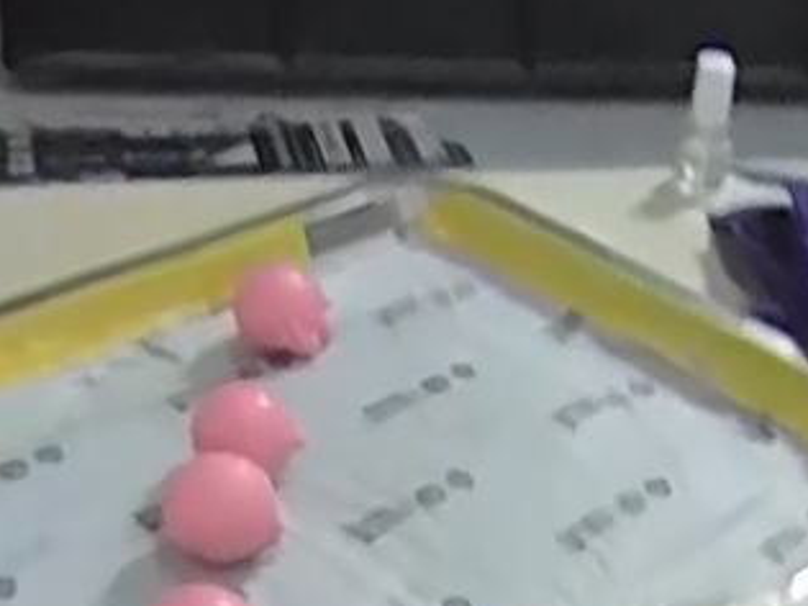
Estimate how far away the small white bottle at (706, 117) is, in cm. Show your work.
Endpoints: (724, 49), (696, 203)
Real size ≈ 6.5 cm
Size in the image = √((724 − 696)² + (203 − 49)²) = 157 px
Focal length ≈ 1670 px
Distance from the camera = focal length × real size ÷ size in the image = 1670 × 6.5 ÷ 157 = 69.1 cm
